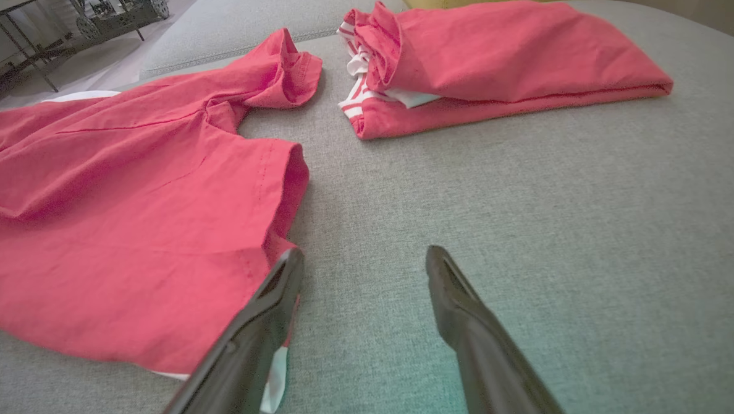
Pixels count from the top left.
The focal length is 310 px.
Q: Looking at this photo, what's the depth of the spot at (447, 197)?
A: 17.6 centimeters.
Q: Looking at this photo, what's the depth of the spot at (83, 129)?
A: 20.5 centimeters.
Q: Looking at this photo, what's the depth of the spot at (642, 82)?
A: 20.8 centimeters.
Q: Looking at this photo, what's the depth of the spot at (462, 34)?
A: 21.7 centimeters.
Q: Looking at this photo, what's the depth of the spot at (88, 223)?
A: 18.4 centimeters.
